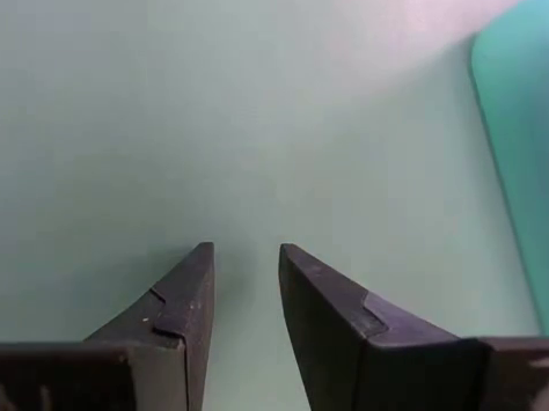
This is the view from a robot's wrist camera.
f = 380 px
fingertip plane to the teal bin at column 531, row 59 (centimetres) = 3.8
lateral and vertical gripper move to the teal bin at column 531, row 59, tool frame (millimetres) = 93 right and 57 up
